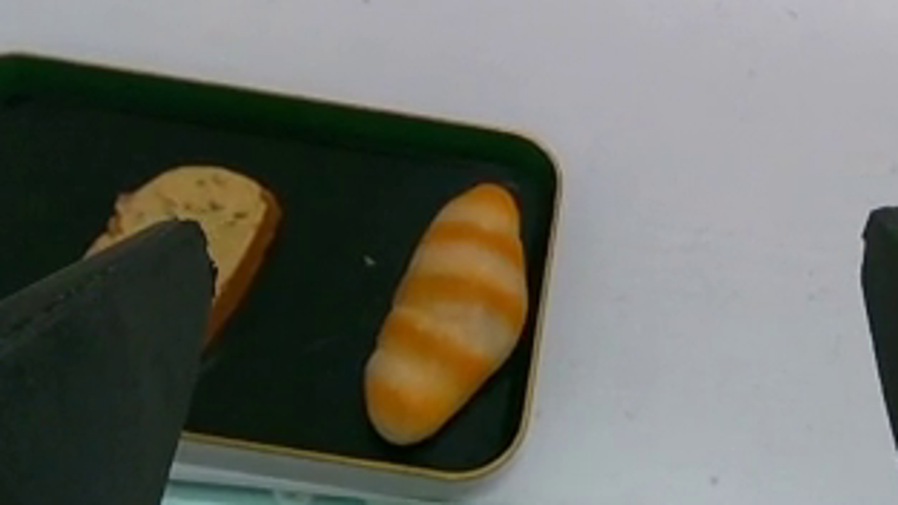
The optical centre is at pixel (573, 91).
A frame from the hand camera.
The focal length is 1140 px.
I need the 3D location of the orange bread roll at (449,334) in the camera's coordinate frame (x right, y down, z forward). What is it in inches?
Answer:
(-2.1, 4.2, 19.6)
